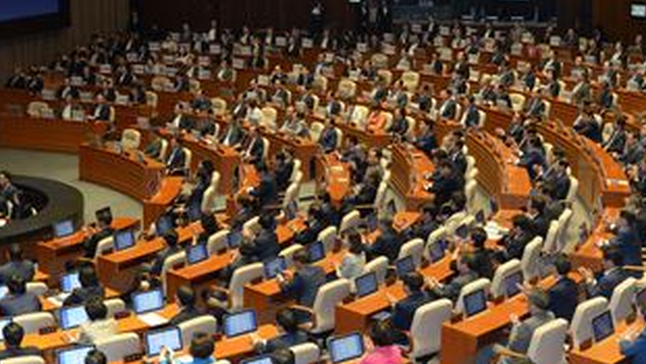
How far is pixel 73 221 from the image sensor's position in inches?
765

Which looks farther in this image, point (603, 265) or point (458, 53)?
point (458, 53)

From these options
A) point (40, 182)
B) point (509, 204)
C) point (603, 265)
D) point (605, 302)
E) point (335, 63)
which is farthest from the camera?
point (335, 63)

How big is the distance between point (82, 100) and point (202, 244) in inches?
535

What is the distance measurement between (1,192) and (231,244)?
5618mm

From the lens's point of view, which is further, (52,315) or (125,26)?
(125,26)

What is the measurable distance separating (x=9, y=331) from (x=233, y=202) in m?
8.94

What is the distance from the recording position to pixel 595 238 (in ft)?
51.1

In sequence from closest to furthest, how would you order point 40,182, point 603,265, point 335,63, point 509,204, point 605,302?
point 605,302
point 603,265
point 509,204
point 40,182
point 335,63

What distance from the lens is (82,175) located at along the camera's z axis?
2539 centimetres

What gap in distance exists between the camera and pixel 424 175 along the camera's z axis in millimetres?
20727

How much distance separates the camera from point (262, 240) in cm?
1583

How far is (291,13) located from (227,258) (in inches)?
937

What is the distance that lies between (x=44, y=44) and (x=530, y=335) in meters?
23.7

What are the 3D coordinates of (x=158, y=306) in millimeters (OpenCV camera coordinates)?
(-1762, 1338, 13942)

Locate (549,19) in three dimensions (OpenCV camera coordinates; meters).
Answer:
(6.55, -4.70, 37.97)

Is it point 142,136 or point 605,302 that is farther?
point 142,136

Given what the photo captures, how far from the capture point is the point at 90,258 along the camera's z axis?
17813 millimetres

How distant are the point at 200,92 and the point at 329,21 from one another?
9554 mm

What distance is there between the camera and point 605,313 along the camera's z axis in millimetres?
12428

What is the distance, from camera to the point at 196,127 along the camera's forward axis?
2593 cm

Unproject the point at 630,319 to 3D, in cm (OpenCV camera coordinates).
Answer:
(307, 137, 1317)

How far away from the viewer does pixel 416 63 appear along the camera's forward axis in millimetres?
32423
